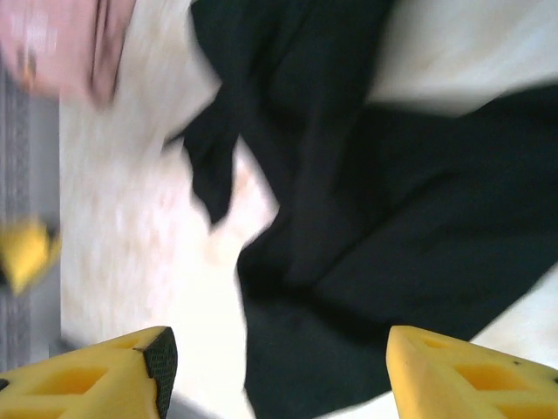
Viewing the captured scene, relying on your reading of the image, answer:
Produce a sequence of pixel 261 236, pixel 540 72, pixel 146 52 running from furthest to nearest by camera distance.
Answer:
1. pixel 146 52
2. pixel 261 236
3. pixel 540 72

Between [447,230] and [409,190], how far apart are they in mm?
39

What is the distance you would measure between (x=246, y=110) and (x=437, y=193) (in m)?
0.191

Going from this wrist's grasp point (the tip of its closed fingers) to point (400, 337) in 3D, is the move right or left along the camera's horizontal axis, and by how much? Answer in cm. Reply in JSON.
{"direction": "right", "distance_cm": 2.9}

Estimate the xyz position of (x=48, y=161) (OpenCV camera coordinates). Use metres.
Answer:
(-0.495, -0.112, 0.729)

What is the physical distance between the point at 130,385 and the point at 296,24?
11.98 inches

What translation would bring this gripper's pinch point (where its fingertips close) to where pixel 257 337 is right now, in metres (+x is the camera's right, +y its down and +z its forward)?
(-0.022, 0.091, 0.255)

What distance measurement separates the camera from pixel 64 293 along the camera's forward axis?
682mm

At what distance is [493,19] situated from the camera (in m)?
0.227

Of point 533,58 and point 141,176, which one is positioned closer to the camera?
point 533,58

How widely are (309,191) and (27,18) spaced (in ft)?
1.883

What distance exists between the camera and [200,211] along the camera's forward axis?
416 mm

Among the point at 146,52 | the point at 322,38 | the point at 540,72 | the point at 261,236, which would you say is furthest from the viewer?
the point at 146,52

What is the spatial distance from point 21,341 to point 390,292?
2.547ft

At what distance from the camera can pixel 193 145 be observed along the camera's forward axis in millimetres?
404

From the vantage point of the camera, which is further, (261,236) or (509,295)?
(261,236)

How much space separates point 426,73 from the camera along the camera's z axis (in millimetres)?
254

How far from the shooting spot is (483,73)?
23.1 cm

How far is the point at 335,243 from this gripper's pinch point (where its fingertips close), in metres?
0.186

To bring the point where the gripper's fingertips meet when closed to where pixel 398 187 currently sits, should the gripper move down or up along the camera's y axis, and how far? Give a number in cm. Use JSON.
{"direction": "up", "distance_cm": 5.5}

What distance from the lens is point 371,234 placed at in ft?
0.852

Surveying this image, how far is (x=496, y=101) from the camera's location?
222 millimetres

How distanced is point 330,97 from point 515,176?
14.0cm

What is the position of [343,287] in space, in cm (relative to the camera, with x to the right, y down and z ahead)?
(5.3, 6.1, 28.2)

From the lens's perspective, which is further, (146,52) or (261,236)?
(146,52)

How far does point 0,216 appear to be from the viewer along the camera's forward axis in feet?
2.207

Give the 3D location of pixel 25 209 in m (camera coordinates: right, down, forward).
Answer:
(-0.525, -0.007, 0.703)
